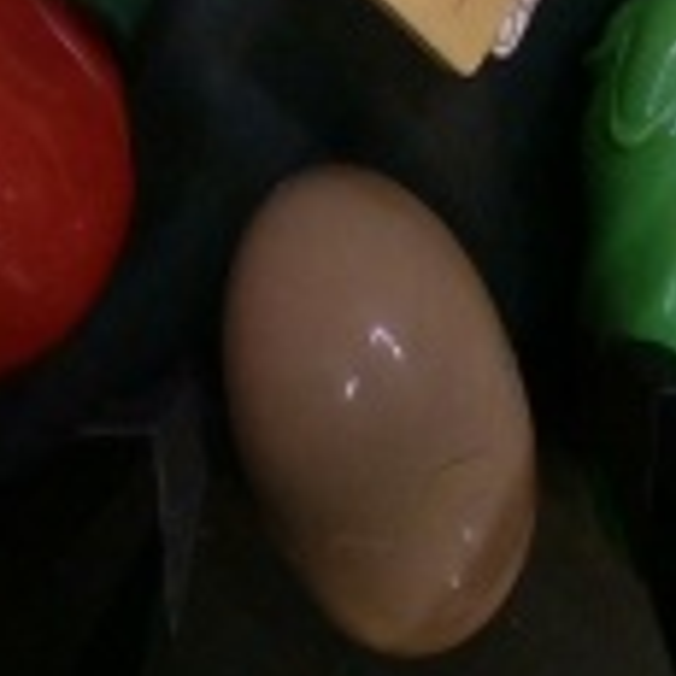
### Who is nearer to the camera, the brown egg at (379, 402) or point (479, 226)?
brown egg at (379, 402)

### Pick the nearer of point (279, 155) and point (455, 26).
point (455, 26)

### How far off is point (26, 238) from whoever took this picture? In m, please.
0.114

### What's the camera depth reading for point (185, 338)? In m, please.
0.162

### Less than 0.3 meters between the lens and point (191, 255)?
Yep.

### What is the distance between the camera and point (338, 2)? In m, please.
0.157

